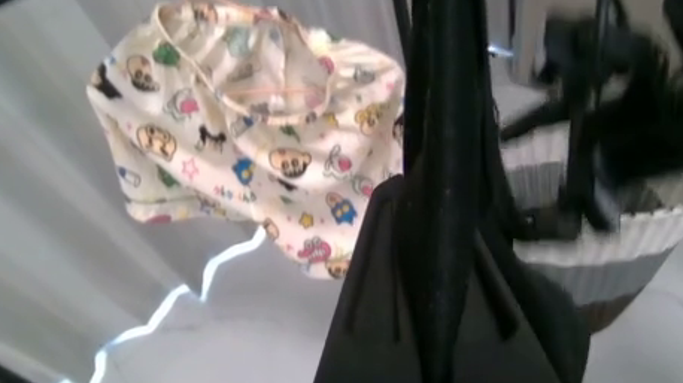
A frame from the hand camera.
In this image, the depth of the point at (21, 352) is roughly 49 in.
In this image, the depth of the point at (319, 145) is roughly 25 in.
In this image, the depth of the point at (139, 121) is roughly 27 in.
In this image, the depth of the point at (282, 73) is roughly 24 in.
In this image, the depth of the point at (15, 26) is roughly 37 in.
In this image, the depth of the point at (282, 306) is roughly 58 in.
